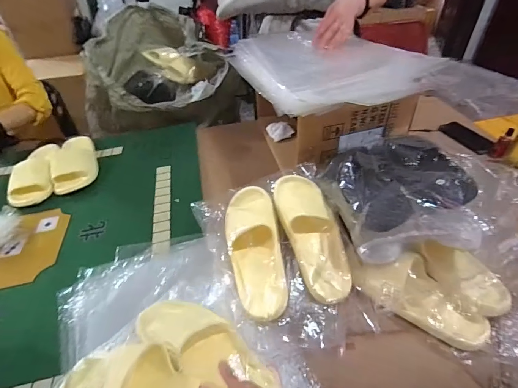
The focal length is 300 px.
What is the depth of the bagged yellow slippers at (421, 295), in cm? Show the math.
Edges: (351, 257), (490, 337)
True size parallel to the image plane ≈ 28.8 cm
Size in the image = sqrt((490 - 351)^2 + (337 - 257)^2) = 160 px
Depth = focal length * true size / size in the image = 300 * 28.8 / 160 = 54.0 cm
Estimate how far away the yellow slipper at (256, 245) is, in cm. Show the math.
Edges: (244, 187), (266, 321)
True size parallel to the image plane ≈ 26.0 cm
Size in the image = sqrt((266 - 244)^2 + (321 - 187)^2) = 136 px
Depth = focal length * true size / size in the image = 300 * 26.0 / 136 = 57.4 cm
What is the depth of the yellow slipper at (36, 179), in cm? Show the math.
Edges: (36, 149), (36, 204)
True size parallel to the image plane ≈ 15.7 cm
Size in the image = 204 - 149 = 55 px
Depth = focal length * true size / size in the image = 300 * 15.7 / 55 = 85.6 cm
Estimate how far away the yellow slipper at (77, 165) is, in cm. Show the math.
Edges: (74, 137), (74, 191)
True size parallel to the image plane ≈ 16.2 cm
Size in the image = 191 - 137 = 54 px
Depth = focal length * true size / size in the image = 300 * 16.2 / 54 = 90.0 cm
